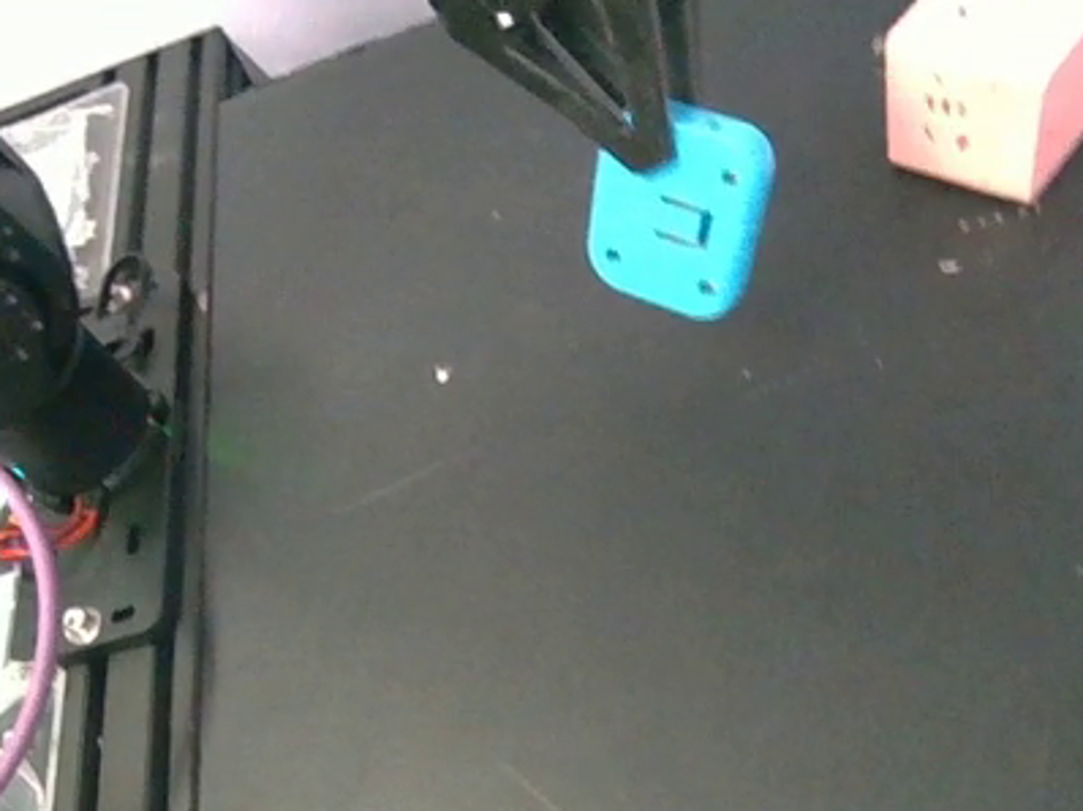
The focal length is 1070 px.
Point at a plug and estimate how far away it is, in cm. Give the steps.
Pixel: (678, 227)
Edges: (654, 304), (699, 110)
Span in pixels = sqrt((699 - 654)^2 + (304 - 110)^2) = 199 px
True span ≈ 6.8 cm
Depth = focal length * true span / span in pixels = 1070 * 6.8 / 199 = 36.6 cm
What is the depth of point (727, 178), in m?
0.338
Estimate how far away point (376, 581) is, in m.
0.400
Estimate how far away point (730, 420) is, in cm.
38.8
